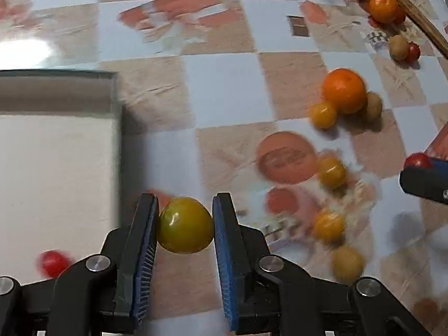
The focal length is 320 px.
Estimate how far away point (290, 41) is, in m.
0.274
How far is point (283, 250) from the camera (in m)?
0.201
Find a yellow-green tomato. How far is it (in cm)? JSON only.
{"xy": [186, 225], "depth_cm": 10.8}
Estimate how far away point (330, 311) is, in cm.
6.2
